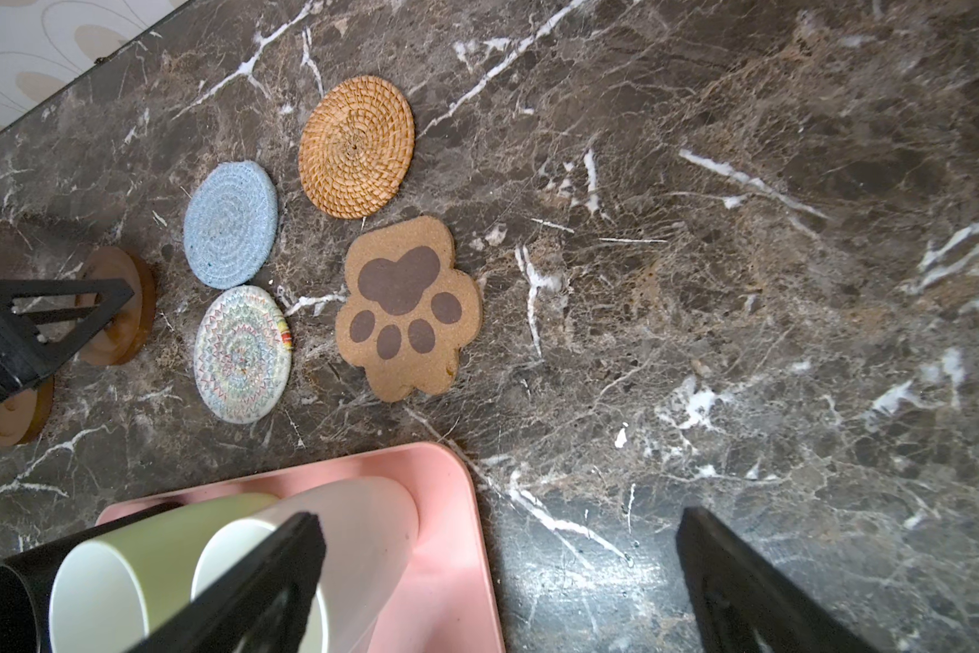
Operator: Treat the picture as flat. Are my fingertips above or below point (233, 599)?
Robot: Above.
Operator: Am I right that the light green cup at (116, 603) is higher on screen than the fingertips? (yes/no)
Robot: No.
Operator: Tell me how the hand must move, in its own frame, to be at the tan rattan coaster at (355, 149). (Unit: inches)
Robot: left by 4.6, up by 2.7 and forward by 10.0
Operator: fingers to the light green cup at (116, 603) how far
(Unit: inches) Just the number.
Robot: 11.6
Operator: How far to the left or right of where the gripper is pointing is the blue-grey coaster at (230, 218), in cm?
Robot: left by 23.8
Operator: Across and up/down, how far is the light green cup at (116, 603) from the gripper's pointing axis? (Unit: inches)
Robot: left by 9.4 and down by 6.3
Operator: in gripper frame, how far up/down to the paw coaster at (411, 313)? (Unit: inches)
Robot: down by 1.1
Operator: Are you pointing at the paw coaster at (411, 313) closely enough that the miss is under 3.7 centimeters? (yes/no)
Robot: No.
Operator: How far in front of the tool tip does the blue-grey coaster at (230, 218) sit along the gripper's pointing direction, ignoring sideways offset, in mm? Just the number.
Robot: 263
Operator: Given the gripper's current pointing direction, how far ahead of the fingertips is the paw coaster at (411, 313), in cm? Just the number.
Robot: 17.8
